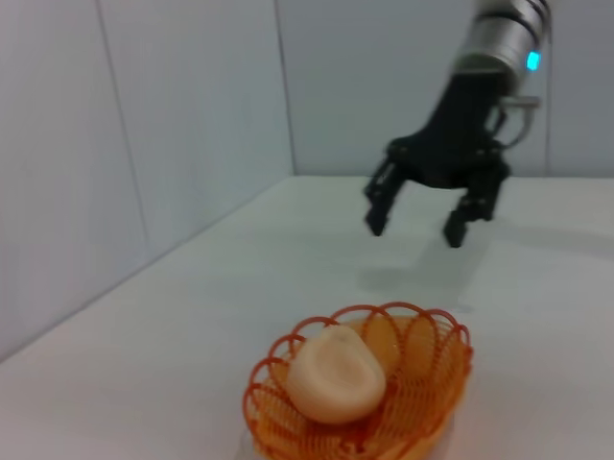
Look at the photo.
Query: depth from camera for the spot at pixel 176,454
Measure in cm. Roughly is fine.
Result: 40 centimetres.
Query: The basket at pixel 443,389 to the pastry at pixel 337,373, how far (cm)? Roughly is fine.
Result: 7 centimetres.
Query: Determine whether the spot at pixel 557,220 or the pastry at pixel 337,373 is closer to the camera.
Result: The pastry at pixel 337,373.
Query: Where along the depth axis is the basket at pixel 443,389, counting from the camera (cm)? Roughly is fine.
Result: 41 centimetres.
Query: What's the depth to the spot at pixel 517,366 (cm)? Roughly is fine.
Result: 46 centimetres.
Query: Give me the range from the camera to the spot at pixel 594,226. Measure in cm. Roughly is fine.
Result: 71 centimetres.
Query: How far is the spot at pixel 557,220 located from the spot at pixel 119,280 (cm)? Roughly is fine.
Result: 49 centimetres.
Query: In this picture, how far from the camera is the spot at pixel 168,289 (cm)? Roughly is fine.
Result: 64 centimetres.
